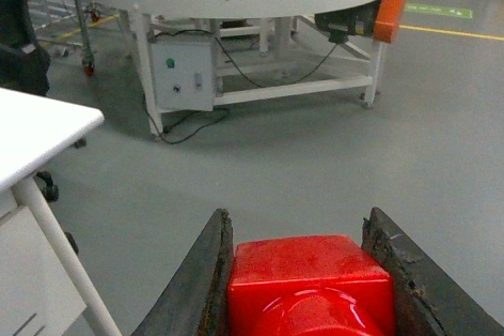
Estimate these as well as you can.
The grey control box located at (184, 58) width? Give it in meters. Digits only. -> 0.266
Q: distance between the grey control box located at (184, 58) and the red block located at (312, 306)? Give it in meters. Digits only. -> 1.809
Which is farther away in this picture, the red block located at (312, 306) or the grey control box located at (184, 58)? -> grey control box
